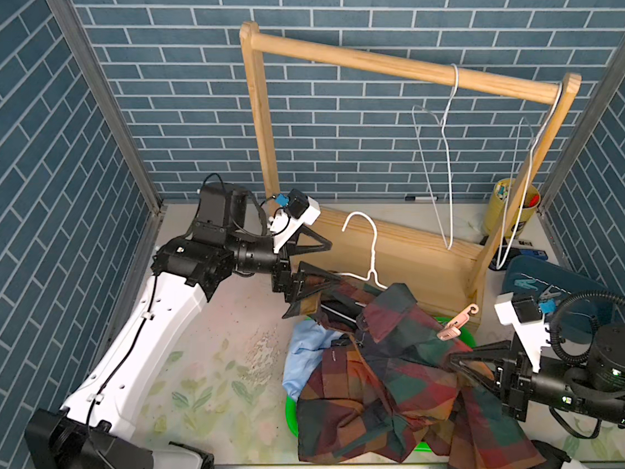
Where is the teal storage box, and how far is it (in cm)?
(598, 297), 98.5 cm
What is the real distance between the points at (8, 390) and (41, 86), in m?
0.57
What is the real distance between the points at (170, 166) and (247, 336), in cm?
55.3
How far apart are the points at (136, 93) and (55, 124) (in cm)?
22.6
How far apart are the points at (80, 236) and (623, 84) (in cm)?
128.9
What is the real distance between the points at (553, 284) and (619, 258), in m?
0.16
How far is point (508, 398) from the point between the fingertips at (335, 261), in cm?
30.6
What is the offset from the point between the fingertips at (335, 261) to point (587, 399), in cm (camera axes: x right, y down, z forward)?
28.4, 14.5, -19.4
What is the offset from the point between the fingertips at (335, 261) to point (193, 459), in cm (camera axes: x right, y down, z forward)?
-22.0, 30.5, -2.4
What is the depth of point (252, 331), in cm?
96.1
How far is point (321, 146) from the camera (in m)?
1.12
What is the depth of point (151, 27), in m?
0.88
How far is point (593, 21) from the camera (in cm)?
87.6
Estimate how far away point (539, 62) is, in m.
0.94
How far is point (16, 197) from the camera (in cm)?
72.5
